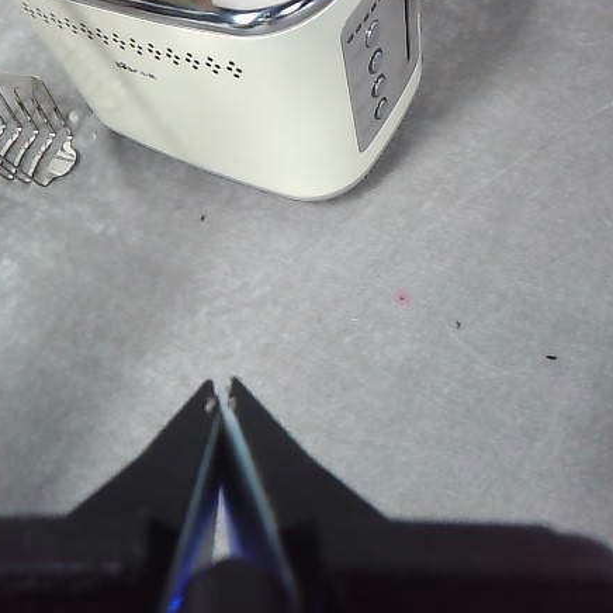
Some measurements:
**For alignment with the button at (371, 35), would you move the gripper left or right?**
Right.

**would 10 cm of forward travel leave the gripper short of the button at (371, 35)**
Yes.

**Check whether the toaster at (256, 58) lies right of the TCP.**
Yes.

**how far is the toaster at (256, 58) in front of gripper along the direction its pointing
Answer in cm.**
23.0 cm.

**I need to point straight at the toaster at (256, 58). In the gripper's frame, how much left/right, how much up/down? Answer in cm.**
Right by 1.7 cm and up by 5.8 cm.

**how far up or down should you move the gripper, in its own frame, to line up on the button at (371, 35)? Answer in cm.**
Up by 6.8 cm.

